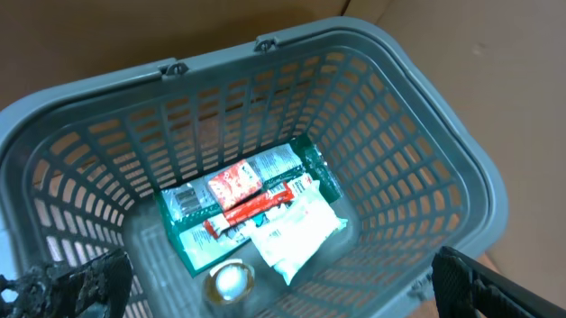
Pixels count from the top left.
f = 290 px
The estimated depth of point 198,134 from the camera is 0.386 m.
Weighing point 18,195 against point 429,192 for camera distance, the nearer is point 18,195.
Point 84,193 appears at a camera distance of 0.317 m.
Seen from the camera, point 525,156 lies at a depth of 0.462 m.
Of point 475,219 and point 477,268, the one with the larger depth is point 475,219.
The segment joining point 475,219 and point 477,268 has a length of 0.276 m.
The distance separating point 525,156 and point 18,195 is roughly 0.640 m.
